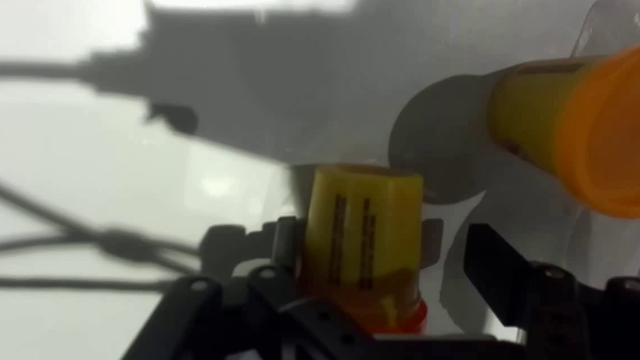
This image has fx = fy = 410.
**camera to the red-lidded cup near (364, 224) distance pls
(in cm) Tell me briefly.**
The red-lidded cup near (364, 224) sits about 12.9 cm away.

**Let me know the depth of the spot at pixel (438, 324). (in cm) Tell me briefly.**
19.7 cm from the camera.

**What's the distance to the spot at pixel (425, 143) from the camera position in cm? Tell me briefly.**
Approximately 16.8 cm.

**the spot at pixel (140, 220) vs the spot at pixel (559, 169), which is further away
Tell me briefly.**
The spot at pixel (140, 220), it's more distant.

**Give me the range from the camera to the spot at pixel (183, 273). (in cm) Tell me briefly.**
Depth: 16.9 cm.

